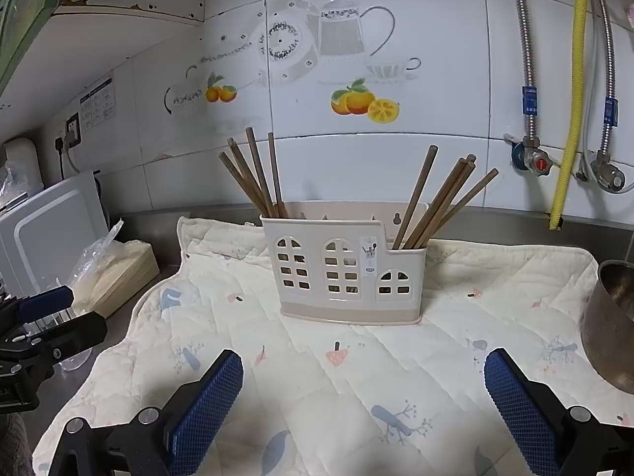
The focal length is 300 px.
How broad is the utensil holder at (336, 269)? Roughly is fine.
19 centimetres
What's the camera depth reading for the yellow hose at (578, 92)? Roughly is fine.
28 centimetres
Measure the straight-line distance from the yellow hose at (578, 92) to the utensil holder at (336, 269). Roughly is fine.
42 centimetres
